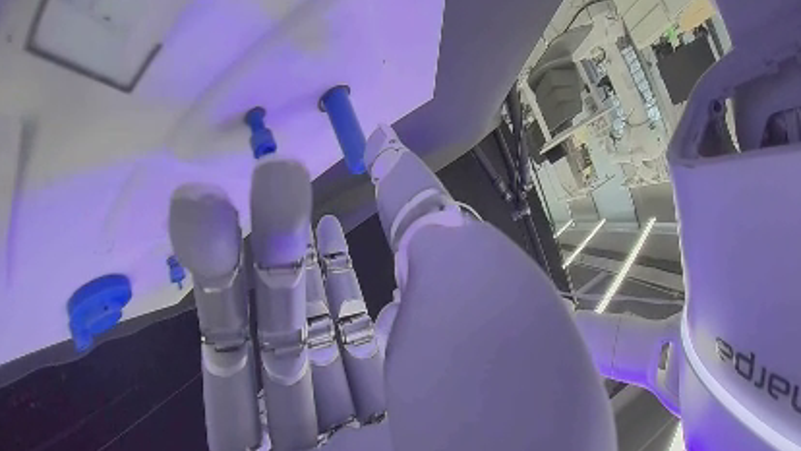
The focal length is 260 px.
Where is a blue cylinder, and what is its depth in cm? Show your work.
Pixel: (337, 107)
Endpoints: (331, 88), (358, 172)
Size in pixels = √((358 − 331)² + (172 − 88)²) = 88 px
Physical size ≈ 4.9 cm
Distance from the camera = focal length × physical size / size in pixels = 260 × 4.9 / 88 = 14.5 cm
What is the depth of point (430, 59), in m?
0.179
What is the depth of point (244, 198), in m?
0.189
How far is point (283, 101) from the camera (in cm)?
12.6
